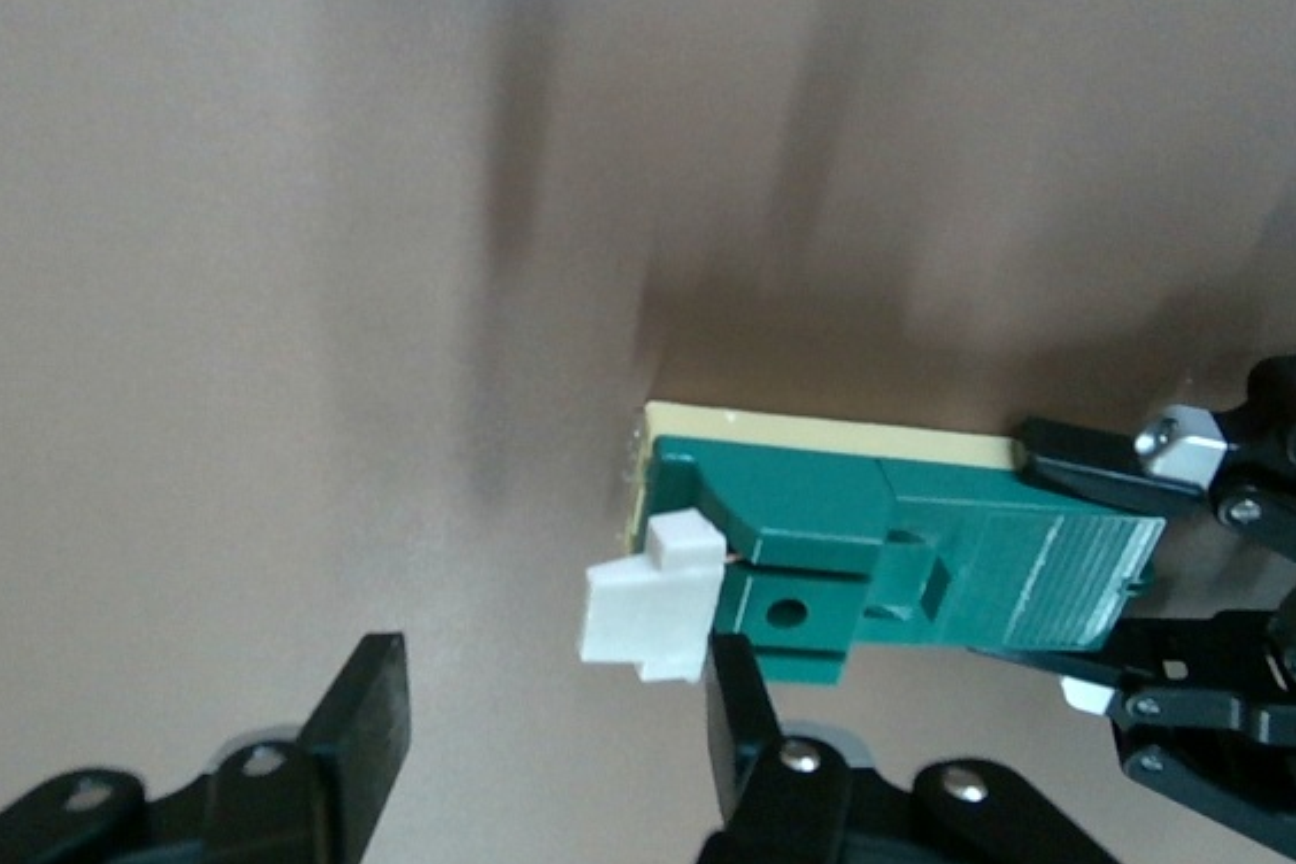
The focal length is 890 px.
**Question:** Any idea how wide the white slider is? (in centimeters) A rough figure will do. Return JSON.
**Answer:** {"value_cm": 3}

